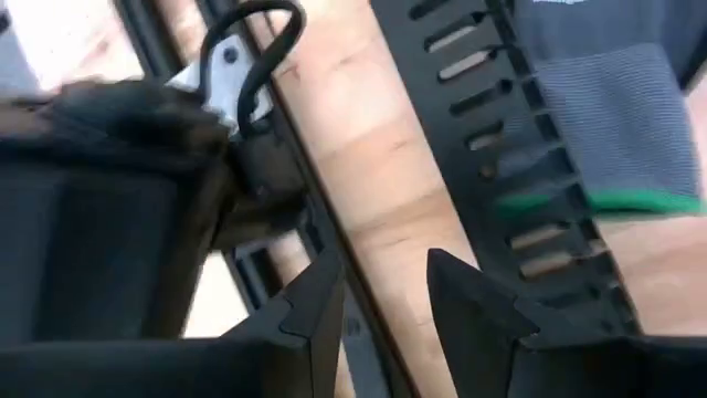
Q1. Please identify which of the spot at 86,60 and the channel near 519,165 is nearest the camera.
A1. The channel near 519,165.

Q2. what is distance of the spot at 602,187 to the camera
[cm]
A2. Around 17.5 centimetres.

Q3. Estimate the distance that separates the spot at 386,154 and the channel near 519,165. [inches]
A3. Around 2.9 inches.

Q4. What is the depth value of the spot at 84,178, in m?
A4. Around 0.066 metres.

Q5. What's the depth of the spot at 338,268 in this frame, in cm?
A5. Around 9.0 centimetres.

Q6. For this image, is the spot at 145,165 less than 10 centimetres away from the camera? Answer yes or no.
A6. Yes.

